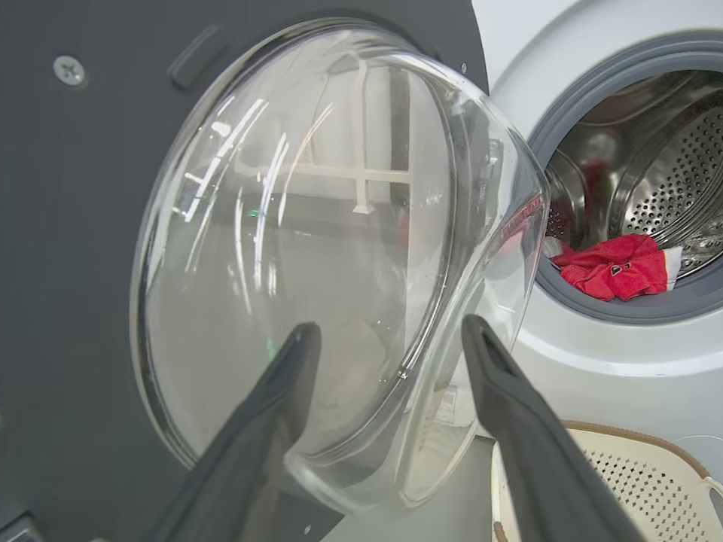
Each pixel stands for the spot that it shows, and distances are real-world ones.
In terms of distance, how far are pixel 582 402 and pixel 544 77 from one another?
16.77 inches

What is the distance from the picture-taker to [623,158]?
586 millimetres

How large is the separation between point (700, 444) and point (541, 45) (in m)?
0.569

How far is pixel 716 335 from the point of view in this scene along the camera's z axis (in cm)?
39.7

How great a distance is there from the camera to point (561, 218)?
66.3 cm

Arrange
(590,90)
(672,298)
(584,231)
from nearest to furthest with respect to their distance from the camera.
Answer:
(590,90) → (672,298) → (584,231)

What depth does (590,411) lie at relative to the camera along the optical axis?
1.612 feet

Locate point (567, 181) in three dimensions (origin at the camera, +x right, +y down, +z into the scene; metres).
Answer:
(0.377, -0.164, 0.637)

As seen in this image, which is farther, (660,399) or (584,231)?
(584,231)

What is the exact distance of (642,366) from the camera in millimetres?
447

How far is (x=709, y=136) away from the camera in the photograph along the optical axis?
0.501 metres

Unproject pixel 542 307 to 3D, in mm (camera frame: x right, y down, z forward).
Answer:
(233, 48, 455)

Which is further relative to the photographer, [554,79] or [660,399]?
[660,399]

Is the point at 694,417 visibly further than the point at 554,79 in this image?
Yes

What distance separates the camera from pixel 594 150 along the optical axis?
595 millimetres

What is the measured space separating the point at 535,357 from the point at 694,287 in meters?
0.211

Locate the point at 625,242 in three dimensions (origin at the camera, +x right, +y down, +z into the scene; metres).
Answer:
(0.366, -0.039, 0.474)

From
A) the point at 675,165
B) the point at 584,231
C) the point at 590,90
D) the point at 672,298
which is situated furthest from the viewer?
the point at 584,231

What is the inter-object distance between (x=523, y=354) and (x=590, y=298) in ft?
0.374

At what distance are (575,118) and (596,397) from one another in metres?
0.374

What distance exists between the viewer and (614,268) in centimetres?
44.8

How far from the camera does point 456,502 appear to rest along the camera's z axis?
1.703 feet

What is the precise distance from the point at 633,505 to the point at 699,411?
169mm
